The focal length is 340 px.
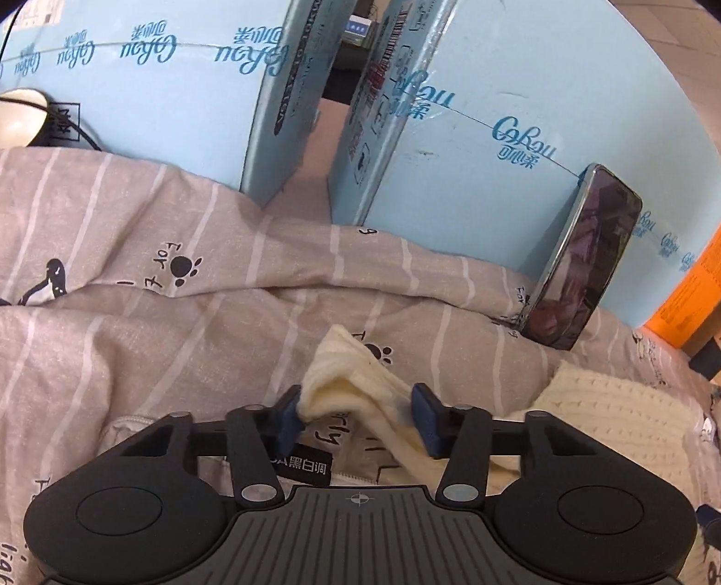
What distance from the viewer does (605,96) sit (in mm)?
166

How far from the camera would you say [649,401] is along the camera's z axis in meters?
0.211

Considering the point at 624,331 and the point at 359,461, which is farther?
the point at 624,331

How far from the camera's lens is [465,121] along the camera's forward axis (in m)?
0.182

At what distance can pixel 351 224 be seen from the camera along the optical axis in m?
0.233

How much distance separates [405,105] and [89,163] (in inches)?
8.40

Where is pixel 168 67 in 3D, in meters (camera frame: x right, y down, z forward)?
(-0.127, -0.151, 0.165)

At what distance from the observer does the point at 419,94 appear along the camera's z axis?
0.559ft

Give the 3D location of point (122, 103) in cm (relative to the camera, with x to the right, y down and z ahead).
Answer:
(-17.5, -14.2, 17.9)

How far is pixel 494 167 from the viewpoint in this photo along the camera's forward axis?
20.4 cm

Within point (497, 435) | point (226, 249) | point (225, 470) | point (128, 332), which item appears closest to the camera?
point (497, 435)

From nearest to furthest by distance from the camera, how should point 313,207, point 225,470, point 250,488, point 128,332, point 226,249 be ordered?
point 250,488
point 225,470
point 128,332
point 226,249
point 313,207

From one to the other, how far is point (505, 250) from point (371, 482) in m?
0.198

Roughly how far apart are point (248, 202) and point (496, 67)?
0.176m

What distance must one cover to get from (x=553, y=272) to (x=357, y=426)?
0.614 ft

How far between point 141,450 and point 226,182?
0.192 meters

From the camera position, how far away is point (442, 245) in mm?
243

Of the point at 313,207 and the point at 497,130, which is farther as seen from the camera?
the point at 313,207

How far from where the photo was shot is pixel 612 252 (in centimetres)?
23.1

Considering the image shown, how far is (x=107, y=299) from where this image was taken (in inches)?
5.70

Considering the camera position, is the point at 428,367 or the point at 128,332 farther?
the point at 428,367

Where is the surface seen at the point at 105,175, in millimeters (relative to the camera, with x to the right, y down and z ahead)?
(-170, -80, 173)

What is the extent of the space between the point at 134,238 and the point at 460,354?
0.214 metres
